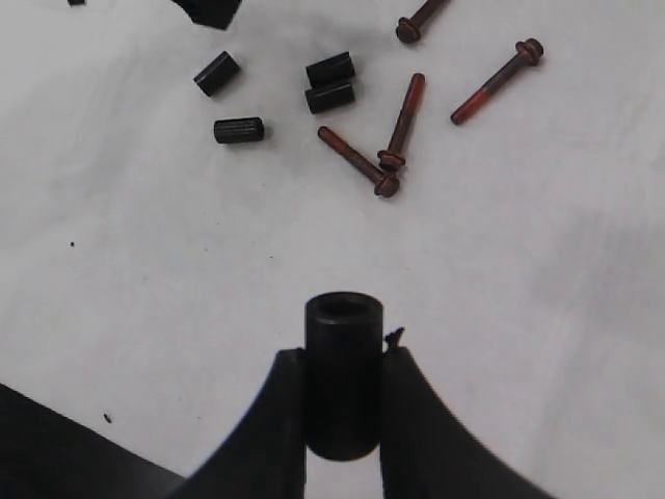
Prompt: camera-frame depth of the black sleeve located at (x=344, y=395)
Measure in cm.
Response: 10.6 centimetres

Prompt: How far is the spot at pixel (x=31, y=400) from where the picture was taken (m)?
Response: 0.387 metres

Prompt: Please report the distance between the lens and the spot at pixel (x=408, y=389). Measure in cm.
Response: 9.4 centimetres

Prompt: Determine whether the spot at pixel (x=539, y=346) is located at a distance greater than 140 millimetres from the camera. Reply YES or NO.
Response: YES

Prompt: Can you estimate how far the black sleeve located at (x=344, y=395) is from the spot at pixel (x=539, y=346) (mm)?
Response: 261 millimetres

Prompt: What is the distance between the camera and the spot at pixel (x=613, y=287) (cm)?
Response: 32.9 centimetres

